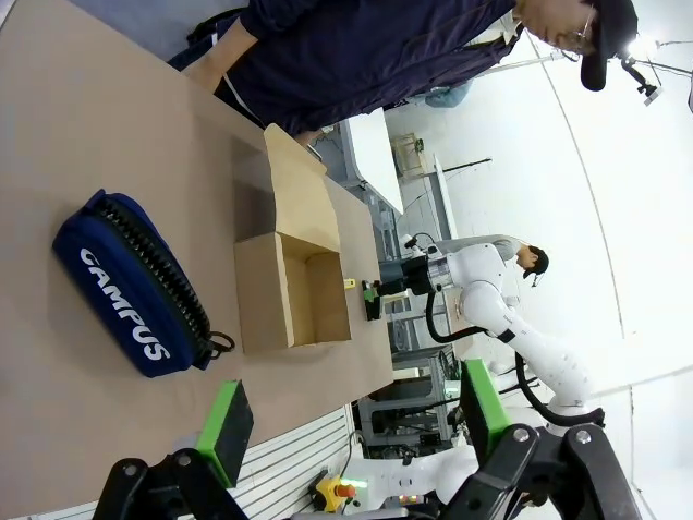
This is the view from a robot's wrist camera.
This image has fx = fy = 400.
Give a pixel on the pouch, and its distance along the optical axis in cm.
<134, 285>, 33 centimetres
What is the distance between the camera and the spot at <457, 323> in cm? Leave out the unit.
266
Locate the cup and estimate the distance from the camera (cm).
not visible
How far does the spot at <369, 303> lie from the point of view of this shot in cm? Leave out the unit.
114
